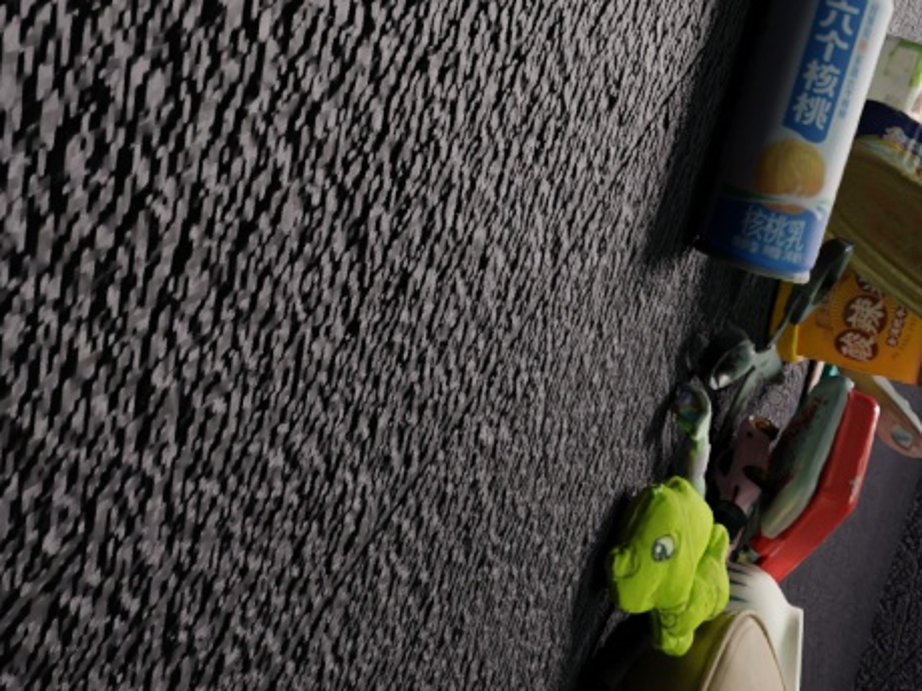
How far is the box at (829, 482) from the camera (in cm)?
107.7
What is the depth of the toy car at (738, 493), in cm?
104.6
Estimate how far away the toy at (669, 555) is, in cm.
87.8
